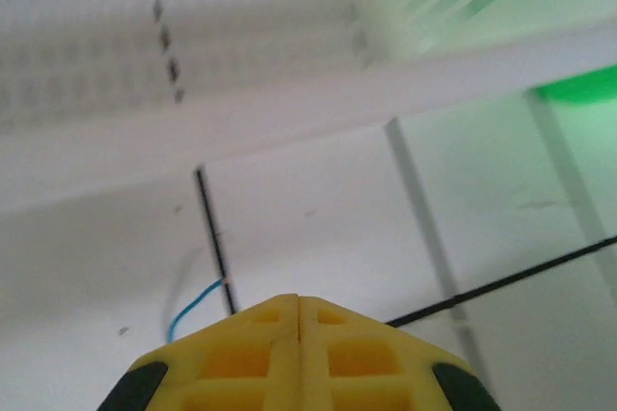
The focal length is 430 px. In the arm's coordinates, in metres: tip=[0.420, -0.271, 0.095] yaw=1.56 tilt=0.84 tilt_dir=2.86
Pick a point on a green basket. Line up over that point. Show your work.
Green basket: at (590, 81)
Spot straight below the gripper: (234, 315)
Error right in the picture ≈ 0.168 m
Error up in the picture ≈ 0.110 m
Picture right, in the arm's axes = (cos(yaw), sin(yaw)) = (cos(1.56), sin(1.56)) = (0.011, 1.000)
Picture up, in the arm's axes = (-sin(yaw), cos(yaw)) = (-1.000, 0.011)
Move = error right × picture right + error up × picture up = 0.168 × (0.011, 1.000) + 0.110 × (-1.000, 0.011) = (-0.108, 0.169) m
Target = tip + move = (0.420, -0.271) + (-0.108, 0.169) = (0.312, -0.102) m
Length of the move = √((-0.108)² + 0.169²) = 0.201 m
Lined up to begin with (within 0.02 m)? 0.201 ≥ 0.02, so no
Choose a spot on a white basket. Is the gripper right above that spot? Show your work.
White basket: at (108, 44)
Spot straight below the gripper: (234, 315)
Error right in the picture ≈ -0.062 m
Error up in the picture ≈ 0.113 m
Picture right, in the arm's axes = (cos(yaw), sin(yaw)) = (cos(1.56), sin(1.56)) = (0.011, 1.000)
Picture up, in the arm's axes = (-sin(yaw), cos(yaw)) = (-1.000, 0.011)
Move = error right × picture right + error up × picture up = -0.062 × (0.011, 1.000) + 0.113 × (-1.000, 0.011) = (-0.114, -0.061) m
Target = tip + move = (0.420, -0.271) + (-0.114, -0.061) = (0.306, -0.332) m
Length of the move = √((-0.114)² + (-0.061)²) = 0.129 m
Lined up (within 0.02 m)? 0.129 ≥ 0.02, so no
